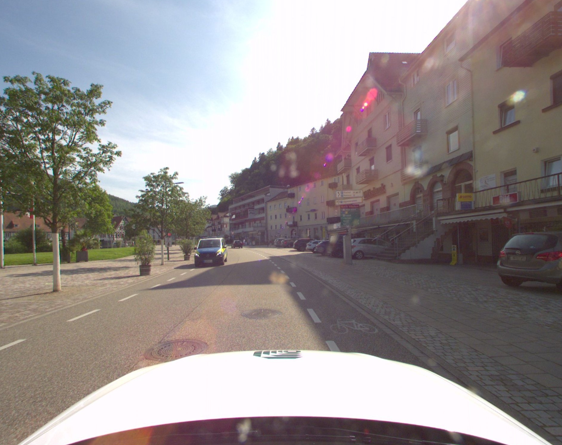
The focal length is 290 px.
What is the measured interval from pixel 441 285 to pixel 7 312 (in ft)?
38.8

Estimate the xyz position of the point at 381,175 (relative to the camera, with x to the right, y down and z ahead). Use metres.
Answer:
(10.33, -4.71, 30.71)

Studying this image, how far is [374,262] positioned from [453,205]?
5.33 metres

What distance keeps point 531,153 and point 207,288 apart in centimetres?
1652

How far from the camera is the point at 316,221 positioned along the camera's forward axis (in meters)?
69.1

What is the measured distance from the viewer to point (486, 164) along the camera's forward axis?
57.4ft

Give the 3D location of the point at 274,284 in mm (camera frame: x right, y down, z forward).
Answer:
(-236, 2171, 10152)

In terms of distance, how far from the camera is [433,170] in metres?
22.3

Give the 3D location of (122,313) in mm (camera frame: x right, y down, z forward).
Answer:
(-3600, 2027, 6374)

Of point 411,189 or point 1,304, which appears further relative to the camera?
point 411,189

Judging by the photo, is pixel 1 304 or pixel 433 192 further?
pixel 433 192

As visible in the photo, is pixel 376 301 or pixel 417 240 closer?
pixel 376 301

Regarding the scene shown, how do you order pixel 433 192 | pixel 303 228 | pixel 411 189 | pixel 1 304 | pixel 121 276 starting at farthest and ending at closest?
pixel 303 228 > pixel 411 189 > pixel 433 192 > pixel 121 276 > pixel 1 304

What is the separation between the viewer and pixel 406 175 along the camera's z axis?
25.0 m

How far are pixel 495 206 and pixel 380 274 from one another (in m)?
6.62

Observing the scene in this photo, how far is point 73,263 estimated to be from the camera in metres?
24.7

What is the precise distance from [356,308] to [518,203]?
10624 mm

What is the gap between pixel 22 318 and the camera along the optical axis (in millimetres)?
6275

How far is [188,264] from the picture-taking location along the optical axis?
71.9 feet

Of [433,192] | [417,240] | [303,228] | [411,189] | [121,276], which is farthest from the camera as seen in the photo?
[303,228]

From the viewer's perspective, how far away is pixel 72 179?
37.1 ft

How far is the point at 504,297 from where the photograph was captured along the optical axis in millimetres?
7109

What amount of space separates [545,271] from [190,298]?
29.6ft
